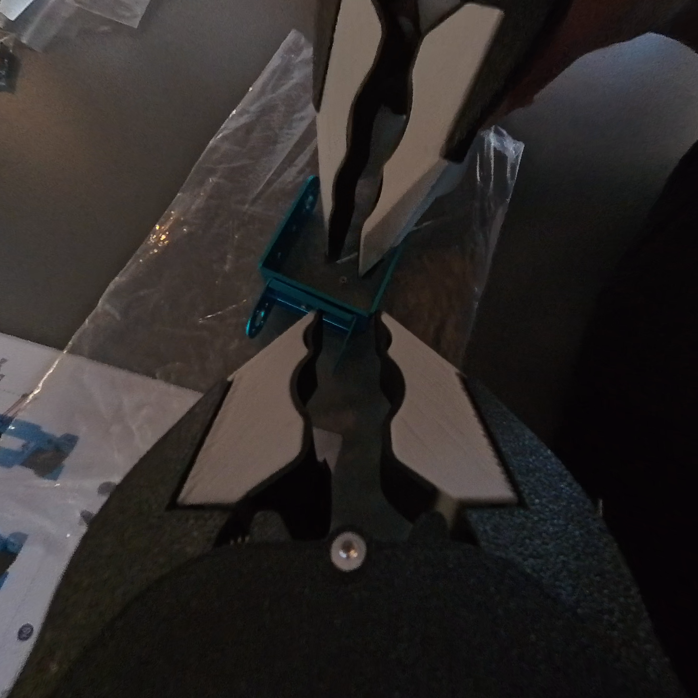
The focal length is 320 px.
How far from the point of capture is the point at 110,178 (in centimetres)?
17.5

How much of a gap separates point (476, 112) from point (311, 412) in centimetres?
13.5

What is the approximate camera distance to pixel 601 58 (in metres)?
0.239

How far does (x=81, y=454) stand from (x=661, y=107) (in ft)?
1.388

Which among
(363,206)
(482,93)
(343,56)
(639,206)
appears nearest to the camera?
(482,93)

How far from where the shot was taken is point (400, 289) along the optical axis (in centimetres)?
17.4

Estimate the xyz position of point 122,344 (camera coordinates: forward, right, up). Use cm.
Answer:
(15.4, -10.7, 0.2)

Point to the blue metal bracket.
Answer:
[323,285]

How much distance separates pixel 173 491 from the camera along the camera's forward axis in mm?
65

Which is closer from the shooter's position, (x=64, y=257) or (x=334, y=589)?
(x=334, y=589)

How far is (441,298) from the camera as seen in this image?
17.5 cm

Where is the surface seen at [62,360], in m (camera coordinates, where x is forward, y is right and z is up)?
(0.150, -0.131, -0.005)

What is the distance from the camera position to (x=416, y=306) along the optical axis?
0.173m

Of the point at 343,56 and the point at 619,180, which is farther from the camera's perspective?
the point at 619,180

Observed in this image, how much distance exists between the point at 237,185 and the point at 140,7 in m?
0.149

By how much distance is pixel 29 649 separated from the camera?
0.122 meters

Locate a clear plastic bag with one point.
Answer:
(203,211)

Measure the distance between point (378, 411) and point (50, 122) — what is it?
0.241 m

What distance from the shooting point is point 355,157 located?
14.2cm
